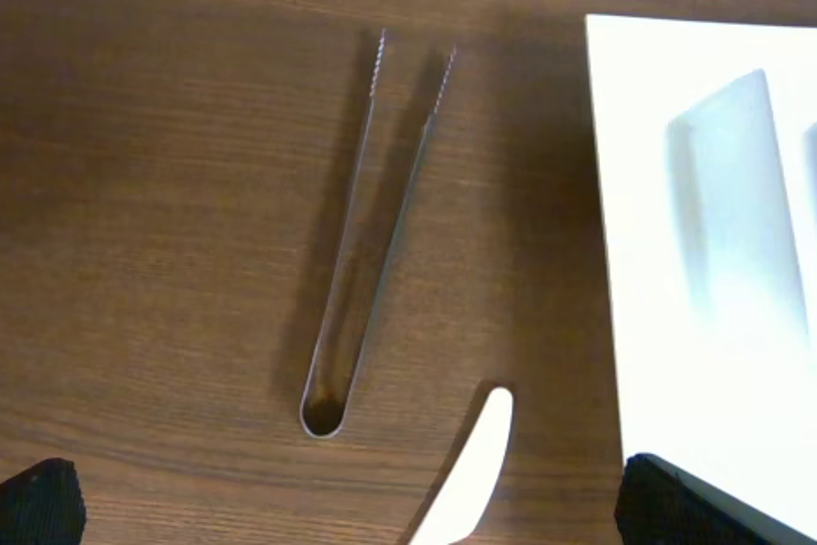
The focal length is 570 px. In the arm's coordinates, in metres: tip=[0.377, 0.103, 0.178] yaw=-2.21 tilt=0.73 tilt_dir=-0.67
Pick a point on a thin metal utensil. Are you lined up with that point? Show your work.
Thin metal utensil: pixel (323, 409)
Spot straight below the gripper: (341, 459)
Error right in the picture ≈ -0.009 m
Error up in the picture ≈ 0.024 m
Picture right, in the arm's axes = (cos(yaw), sin(yaw)) = (cos(-2.21), sin(-2.21)) = (-0.597, -0.803)
Picture up, in the arm's axes = (-sin(yaw), cos(yaw)) = (0.803, -0.597)
Move = error right × picture right + error up × picture up = -0.009 × (-0.597, -0.803) + 0.024 × (0.803, -0.597) = (0.025, -0.007) m
New position = tip + move = (0.377, 0.103) + (0.025, -0.007) = (0.402, 0.096) m
Length of the move = √(0.025² + (-0.007)²) = 0.026 m
Lined up (within 0.02 m)? 0.026 ≥ 0.02, so no
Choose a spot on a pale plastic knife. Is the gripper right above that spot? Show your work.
Pale plastic knife: pixel (460, 503)
Spot straight below the gripper: (341, 459)
Error right in the picture ≈ 0.057 m
Error up in the picture ≈ -0.020 m
Picture right, in the arm's axes = (cos(yaw), sin(yaw)) = (cos(-2.21), sin(-2.21)) = (-0.597, -0.803)
Picture up, in the arm's axes = (-sin(yaw), cos(yaw)) = (0.803, -0.597)
Move = error right × picture right + error up × picture up = 0.057 × (-0.597, -0.803) + (-0.020) × (0.803, -0.597) = (-0.050, -0.034) m
New position = tip + move = (0.377, 0.103) + (-0.050, -0.034) = (0.327, 0.069) m
Length of the move = √((-0.050)² + (-0.034)²) = 0.060 m
Lined up (within 0.02 m)? 0.060 ≥ 0.02, so no
